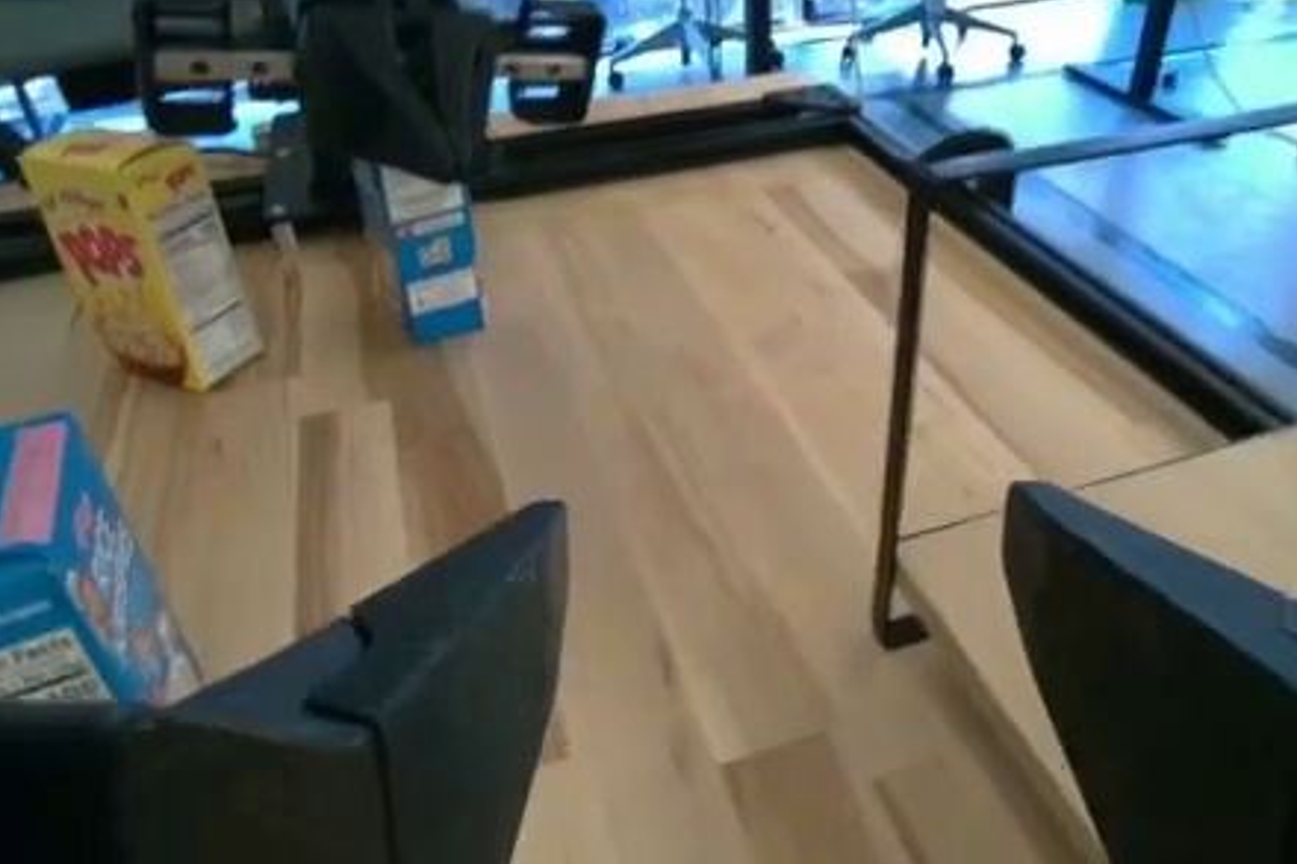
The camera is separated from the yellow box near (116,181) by 43.1 cm.
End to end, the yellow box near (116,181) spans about 13.2 cm.
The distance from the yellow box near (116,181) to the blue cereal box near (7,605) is 27.0 cm.
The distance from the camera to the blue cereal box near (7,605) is 22.4 cm.
